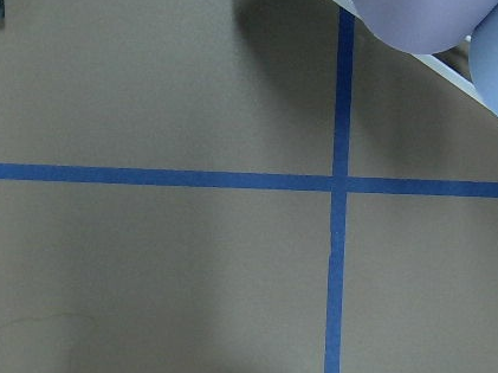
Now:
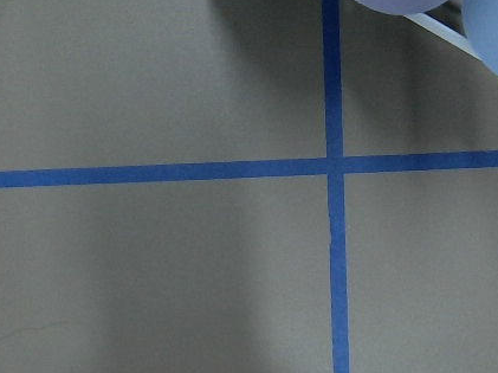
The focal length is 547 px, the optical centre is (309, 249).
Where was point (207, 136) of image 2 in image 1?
[222, 147]
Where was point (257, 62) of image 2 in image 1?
[274, 83]
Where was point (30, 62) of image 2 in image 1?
[57, 63]
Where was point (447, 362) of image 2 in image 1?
out of view
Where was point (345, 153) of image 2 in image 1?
[350, 173]
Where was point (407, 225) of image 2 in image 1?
[401, 244]
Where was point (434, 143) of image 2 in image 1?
[431, 171]
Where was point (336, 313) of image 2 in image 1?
[330, 321]
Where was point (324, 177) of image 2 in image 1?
[329, 193]
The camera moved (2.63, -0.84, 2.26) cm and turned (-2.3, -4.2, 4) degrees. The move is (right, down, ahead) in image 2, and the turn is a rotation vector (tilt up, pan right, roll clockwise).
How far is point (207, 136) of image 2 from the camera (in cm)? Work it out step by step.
Match in image 1: (222, 147)
Lens distortion: small
Corrected for the turn = (222, 147) rotated by (2.3, 4.2, -4) degrees = (255, 130)
Disparity in x = 255 − 207 = 48 px
Pixels from centre = 255 − 309 = -54 px
Depth = (focal length × move right − pixels from centre × move ahead) ÷ disparity = (547 × 2.63 − (-54) × 2.26) ÷ 48 = (1438.61 − (-122.04)) ÷ 48 = 1560.65 ÷ 48 = 32.5 cm
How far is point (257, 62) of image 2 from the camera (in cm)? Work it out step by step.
Match in image 1: (274, 83)
Lens distortion: small
Corrected for the turn = (274, 83) rotated by (2.3, 4.2, -4) degrees = (302, 61)
Disparity in x = 302 − 257 = 45 px
Pixels from centre = 302 − 309 = -7 px
Depth = (focal length × move right − pixels from centre × move ahead) ÷ disparity = (547 × 2.63 − (-7) × 2.26) ÷ 45 = (1438.61 − (-15.82)) ÷ 45 = 1454.43 ÷ 45 = 32.3 cm
